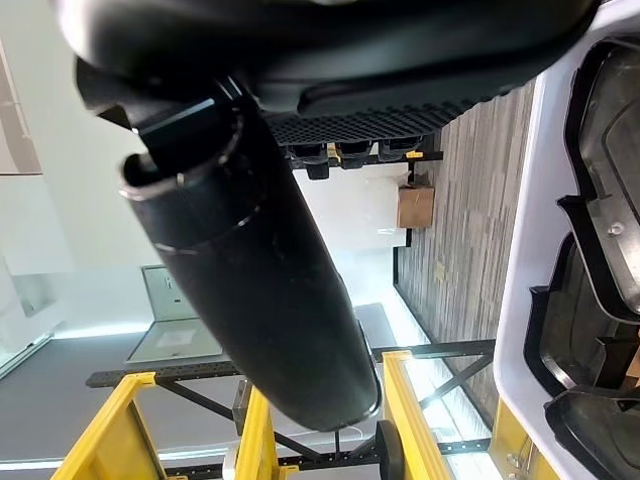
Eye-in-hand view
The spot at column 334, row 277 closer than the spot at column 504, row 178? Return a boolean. True
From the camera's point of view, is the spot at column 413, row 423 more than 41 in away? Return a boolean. False
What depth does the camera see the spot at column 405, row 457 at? 29.8 in.
